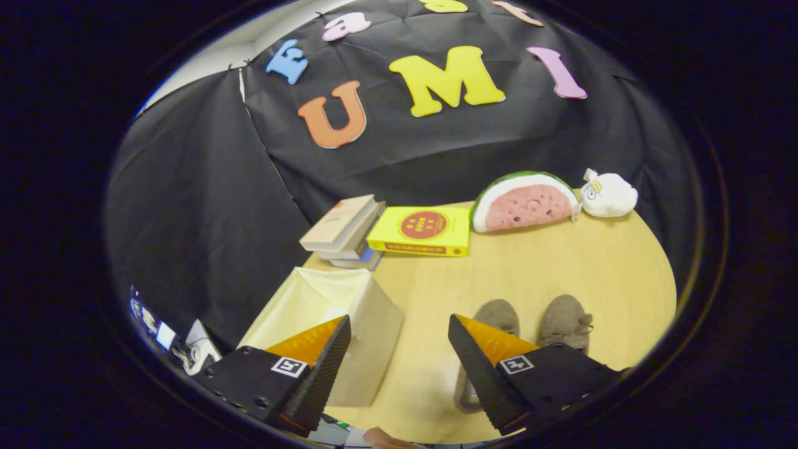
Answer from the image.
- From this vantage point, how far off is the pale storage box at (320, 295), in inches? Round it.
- 15 inches.
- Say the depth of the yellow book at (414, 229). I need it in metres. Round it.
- 0.52 metres.
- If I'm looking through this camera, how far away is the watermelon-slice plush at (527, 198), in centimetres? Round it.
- 42 centimetres.
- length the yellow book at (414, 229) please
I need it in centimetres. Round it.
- 25 centimetres.
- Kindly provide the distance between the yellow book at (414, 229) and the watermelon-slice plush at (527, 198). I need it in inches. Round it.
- 12 inches.
